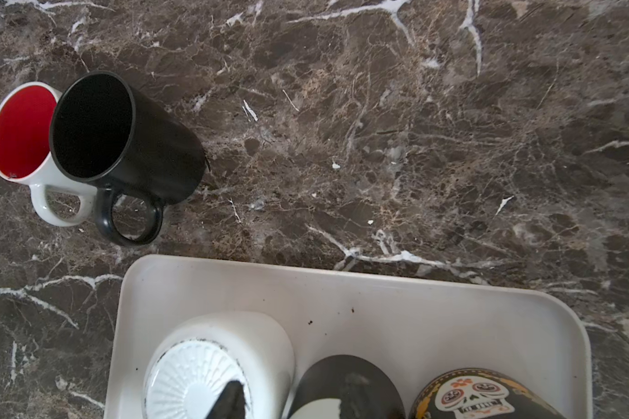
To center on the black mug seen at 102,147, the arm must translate left.
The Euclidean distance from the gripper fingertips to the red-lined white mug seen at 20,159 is thirty-four centimetres.
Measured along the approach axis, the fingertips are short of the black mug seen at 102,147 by twenty-one centimetres.
